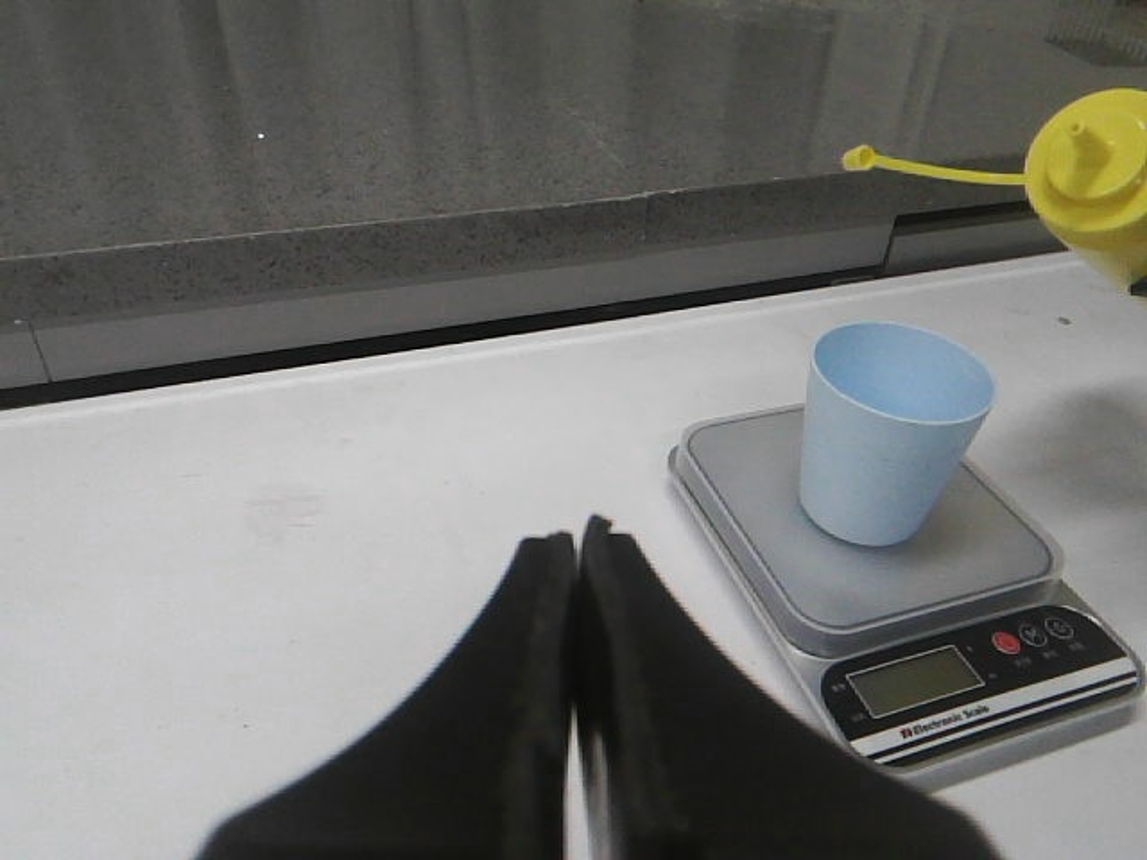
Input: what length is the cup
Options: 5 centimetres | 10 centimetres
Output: 10 centimetres
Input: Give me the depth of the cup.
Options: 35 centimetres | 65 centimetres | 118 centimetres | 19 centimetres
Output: 35 centimetres
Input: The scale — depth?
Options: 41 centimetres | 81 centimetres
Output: 41 centimetres
